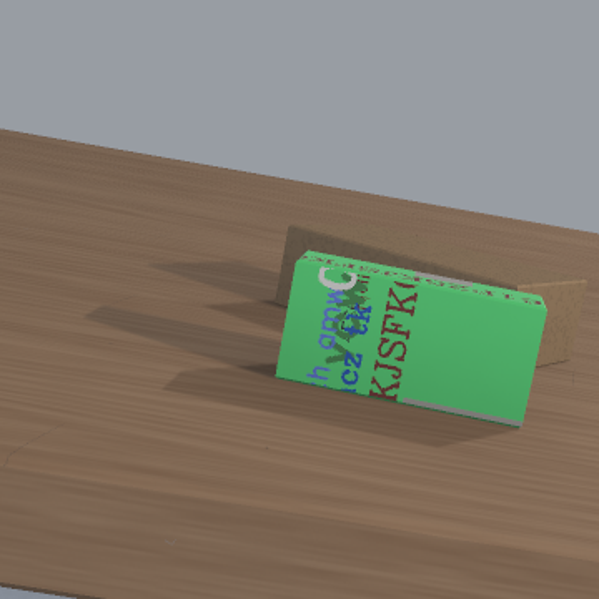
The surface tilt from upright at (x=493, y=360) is 0°.
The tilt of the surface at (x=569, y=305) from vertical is 0°.
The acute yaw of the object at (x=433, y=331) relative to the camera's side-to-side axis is 7°.
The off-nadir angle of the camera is 80°.
